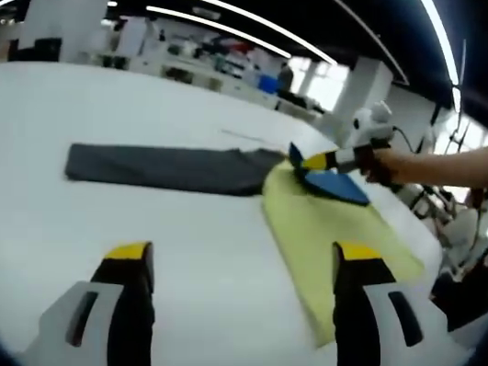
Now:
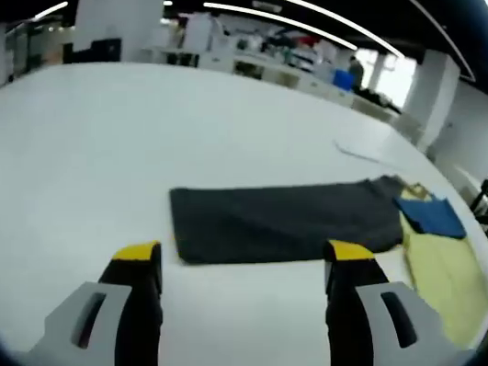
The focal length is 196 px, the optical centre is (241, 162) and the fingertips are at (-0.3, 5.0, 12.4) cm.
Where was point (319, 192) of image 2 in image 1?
[184, 153]
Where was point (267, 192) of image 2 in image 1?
[140, 149]
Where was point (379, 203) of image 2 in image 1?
[244, 166]
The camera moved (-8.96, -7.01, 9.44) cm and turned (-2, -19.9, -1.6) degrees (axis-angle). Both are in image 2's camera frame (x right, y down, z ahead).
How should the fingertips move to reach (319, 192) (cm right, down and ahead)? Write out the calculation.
Match in image 1: (184, 153)
Lens distortion: too large to triangulate
Depth by eye ≈ 25.2 cm
Right of the camera ≈ 10.7 cm
Down from the camera ≈ 4.2 cm
From the fingertips = (right, down, depth) − fingertips = (10.7, 4.2, 25.2) − (-0.3, 5.0, 12.4) = (11.0, -0.8, 12.8) cm
Would the fingertips close on that exact spot? no
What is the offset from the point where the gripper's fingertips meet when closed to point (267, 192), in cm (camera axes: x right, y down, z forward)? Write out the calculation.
Match in image 1: (140, 149)
Lens distortion: too large to triangulate
Depth by eye ≈ 23.1 cm
Right of the camera ≈ 3.2 cm
Down from the camera ≈ 3.6 cm
From the fingertips = (right, down, depth) − fingertips = (3.2, 3.6, 23.1) − (-0.3, 5.0, 12.4) = (3.5, -1.4, 10.7) cm
Would the fingertips close on that exact spot? no
